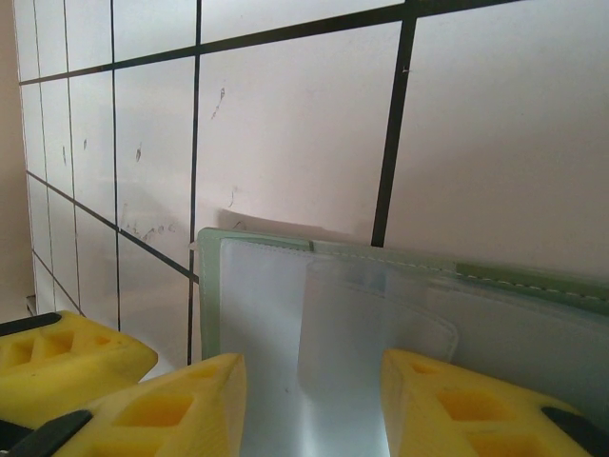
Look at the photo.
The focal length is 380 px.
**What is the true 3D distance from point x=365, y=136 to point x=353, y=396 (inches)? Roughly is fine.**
approx. 3 in

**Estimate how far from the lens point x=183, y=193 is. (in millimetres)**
approx. 177 mm

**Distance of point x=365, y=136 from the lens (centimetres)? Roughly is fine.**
approx. 10 cm

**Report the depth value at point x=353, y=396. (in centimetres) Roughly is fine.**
approx. 11 cm

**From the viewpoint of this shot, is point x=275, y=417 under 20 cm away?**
yes

